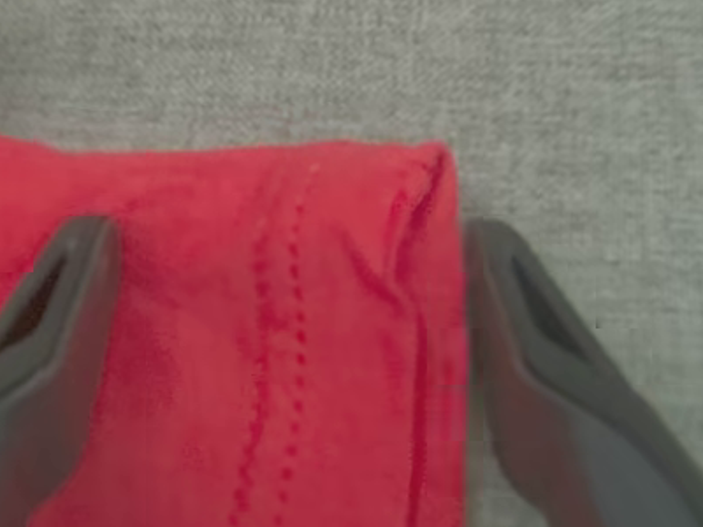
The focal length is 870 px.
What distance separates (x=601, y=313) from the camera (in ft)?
0.328

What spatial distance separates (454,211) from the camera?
0.334 feet

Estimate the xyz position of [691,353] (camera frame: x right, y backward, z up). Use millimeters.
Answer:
(36, -98, -9)

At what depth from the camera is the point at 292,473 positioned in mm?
93

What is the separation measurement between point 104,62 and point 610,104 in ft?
0.215

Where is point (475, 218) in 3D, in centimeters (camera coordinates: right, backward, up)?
(1.4, -10.2, 0.5)

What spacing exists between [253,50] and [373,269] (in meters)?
0.036

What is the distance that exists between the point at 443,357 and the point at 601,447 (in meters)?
0.022

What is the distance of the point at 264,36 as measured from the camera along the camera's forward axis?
0.373 feet

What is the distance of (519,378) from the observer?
87 millimetres

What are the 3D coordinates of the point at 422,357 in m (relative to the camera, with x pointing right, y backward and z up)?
(0.007, -0.097, -0.010)

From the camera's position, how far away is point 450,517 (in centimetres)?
9.2

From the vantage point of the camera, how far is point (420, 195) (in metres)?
0.100

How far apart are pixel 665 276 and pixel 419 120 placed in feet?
0.109

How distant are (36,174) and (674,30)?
0.271 feet

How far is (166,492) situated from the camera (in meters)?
0.093

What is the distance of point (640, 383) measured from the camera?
97 mm
